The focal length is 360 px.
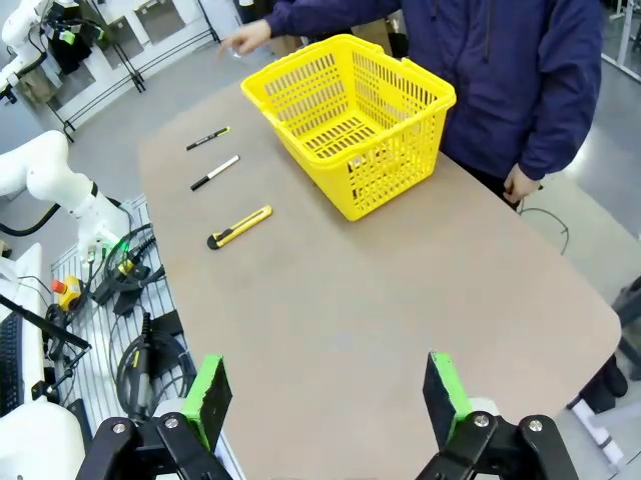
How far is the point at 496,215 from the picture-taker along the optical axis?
1.902ft

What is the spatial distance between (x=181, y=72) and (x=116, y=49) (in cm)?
91.1

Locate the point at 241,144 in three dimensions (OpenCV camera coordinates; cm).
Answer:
(-19.7, -25.9, 86.5)

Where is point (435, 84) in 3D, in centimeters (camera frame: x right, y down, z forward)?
(18.2, -26.2, 52.0)

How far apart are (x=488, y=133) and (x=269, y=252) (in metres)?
0.513

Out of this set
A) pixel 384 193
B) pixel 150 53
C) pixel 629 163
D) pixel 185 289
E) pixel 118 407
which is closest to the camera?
pixel 384 193

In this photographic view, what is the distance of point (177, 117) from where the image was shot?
1046 mm

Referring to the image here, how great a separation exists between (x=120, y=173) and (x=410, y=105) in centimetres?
269.1

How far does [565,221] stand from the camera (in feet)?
4.852

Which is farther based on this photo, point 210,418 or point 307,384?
point 307,384

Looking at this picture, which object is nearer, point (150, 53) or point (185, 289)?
point (185, 289)

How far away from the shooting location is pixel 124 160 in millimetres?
2688

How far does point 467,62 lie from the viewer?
23.84 inches

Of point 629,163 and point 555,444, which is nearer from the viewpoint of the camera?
point 555,444

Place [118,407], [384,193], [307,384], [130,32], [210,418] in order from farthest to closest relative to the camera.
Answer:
[130,32] > [118,407] > [384,193] > [307,384] > [210,418]

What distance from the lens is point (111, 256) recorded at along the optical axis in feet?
3.069

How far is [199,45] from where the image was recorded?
3742 mm

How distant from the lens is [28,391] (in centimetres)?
70.7

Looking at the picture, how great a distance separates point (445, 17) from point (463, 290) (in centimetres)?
52.8

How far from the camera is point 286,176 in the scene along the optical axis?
2.484ft

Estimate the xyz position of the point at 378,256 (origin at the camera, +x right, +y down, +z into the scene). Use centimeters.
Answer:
(9.4, 1.3, 59.6)

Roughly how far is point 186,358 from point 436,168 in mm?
649

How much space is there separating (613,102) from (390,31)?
1.729 m
